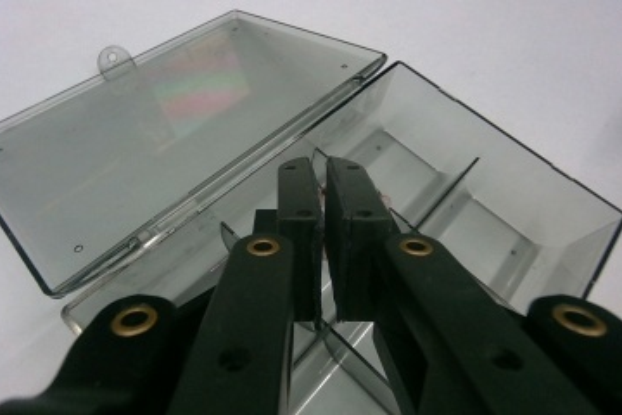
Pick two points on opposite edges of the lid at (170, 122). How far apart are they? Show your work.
True size ≈ 22.1 cm
Edges: (3, 227), (312, 33)
Size in the image = √((312 - 3)² + (227 - 33)²) = 365 px
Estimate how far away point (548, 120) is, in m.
0.25
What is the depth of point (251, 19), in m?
0.27
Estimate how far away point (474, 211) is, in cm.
20.4
